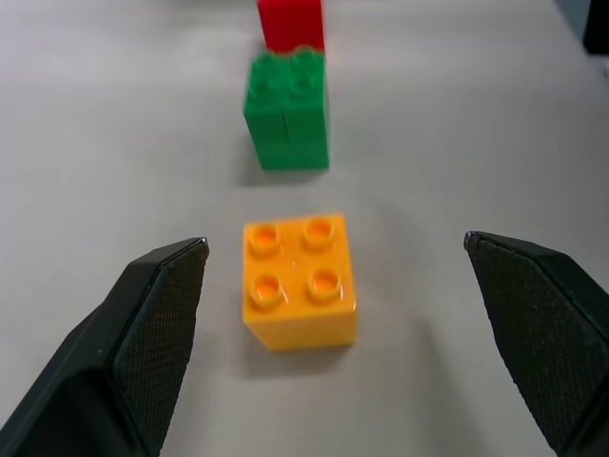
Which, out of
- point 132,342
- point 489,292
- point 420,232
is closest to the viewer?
point 132,342

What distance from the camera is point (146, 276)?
7.0cm

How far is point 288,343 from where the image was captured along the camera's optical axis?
0.114 metres

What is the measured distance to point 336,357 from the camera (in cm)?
11.8

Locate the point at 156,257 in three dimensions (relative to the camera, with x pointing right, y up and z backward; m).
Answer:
(-0.031, -0.006, -0.078)

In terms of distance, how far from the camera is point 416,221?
0.142m

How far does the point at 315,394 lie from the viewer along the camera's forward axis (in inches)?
4.46

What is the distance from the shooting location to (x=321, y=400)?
112mm

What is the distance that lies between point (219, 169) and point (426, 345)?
0.112 m

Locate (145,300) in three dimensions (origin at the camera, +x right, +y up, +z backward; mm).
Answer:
(-28, -12, -65)

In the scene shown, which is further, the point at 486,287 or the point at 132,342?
the point at 486,287

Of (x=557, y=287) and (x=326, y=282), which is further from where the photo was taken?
(x=326, y=282)

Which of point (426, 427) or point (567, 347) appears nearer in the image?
point (567, 347)

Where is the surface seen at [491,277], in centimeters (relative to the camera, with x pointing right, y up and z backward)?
(4.5, -1.1, -8.9)

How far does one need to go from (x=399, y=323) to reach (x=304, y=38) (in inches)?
5.65

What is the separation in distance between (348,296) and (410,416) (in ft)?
0.135

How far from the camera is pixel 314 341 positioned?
11.4 centimetres

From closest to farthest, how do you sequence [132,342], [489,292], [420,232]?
1. [132,342]
2. [489,292]
3. [420,232]

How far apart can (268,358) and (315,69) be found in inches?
4.21

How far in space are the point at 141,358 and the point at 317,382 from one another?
6.7 centimetres

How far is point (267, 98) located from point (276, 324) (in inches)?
3.27

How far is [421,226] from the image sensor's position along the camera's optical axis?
0.461 feet

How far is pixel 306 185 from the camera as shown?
160 millimetres
